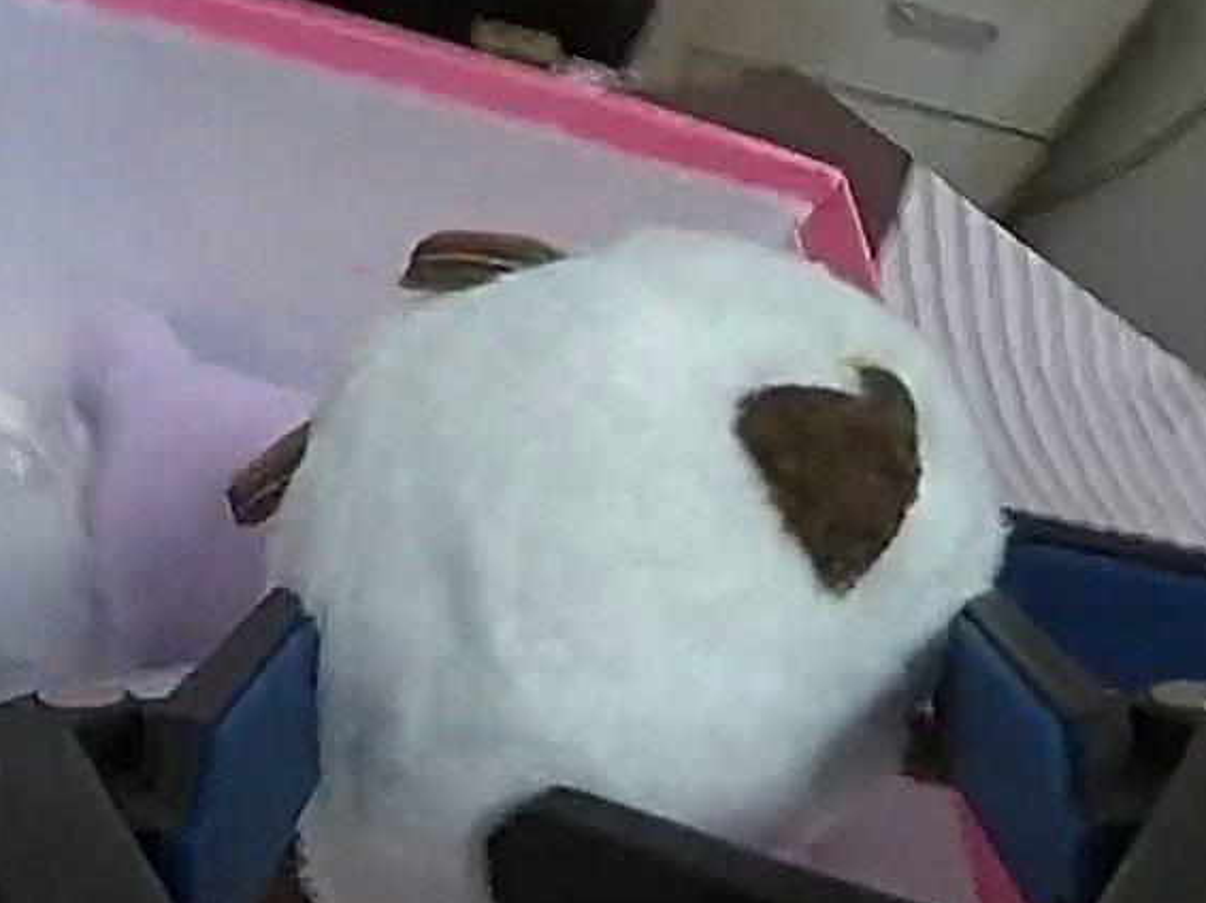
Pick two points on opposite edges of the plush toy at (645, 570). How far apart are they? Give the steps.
Real size: about 6.3 cm
Opposite edges: (320, 631), (997, 506)
Apparent size = sqrt((997 - 320)^2 + (631 - 506)^2) = 688 px
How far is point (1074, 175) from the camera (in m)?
1.323
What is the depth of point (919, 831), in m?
0.243
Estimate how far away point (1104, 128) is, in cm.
130.3
